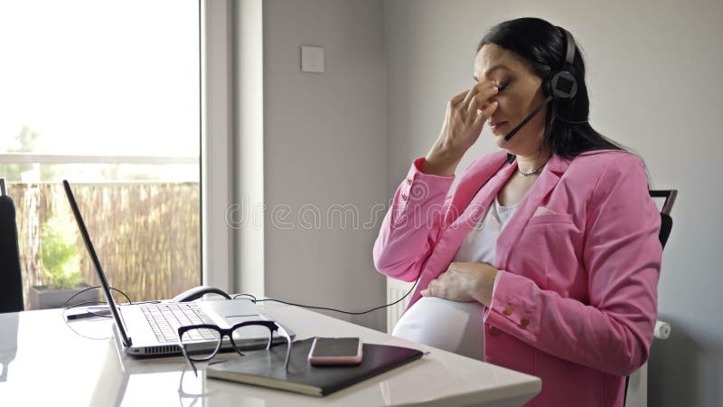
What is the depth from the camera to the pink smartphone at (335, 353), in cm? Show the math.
Opposite edges: (309, 352), (363, 352)
True size across the line of sight ≈ 6.5 cm
Size in the image = 363 - 309 = 54 px
Focal length ≈ 710 px
Depth = focal length * true size / size in the image = 710 * 6.5 / 54 = 85.5 cm
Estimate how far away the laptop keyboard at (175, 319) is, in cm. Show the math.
Opposite edges: (146, 323), (210, 320)
True size across the line of sight ≈ 10.4 cm
Size in the image = sqrt((210 - 146)^2 + (323 - 320)^2) = 64 px
Depth = focal length * true size / size in the image = 710 * 10.4 / 64 = 115.4 cm
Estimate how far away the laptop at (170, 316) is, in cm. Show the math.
Opposite edges: (62, 184), (293, 336)
True size across the line of sight ≈ 42.4 cm
Size in the image = sqrt((293 - 62)^2 + (336 - 184)^2) = 277 px
Depth = focal length * true size / size in the image = 710 * 42.4 / 277 = 108.7 cm
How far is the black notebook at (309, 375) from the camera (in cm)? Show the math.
Opposite edges: (206, 373), (423, 353)
True size across the line of sight ≈ 25.4 cm
Size in the image = sqrt((423 - 206)^2 + (373 - 353)^2) = 218 px
Depth = focal length * true size / size in the image = 710 * 25.4 / 218 = 82.7 cm
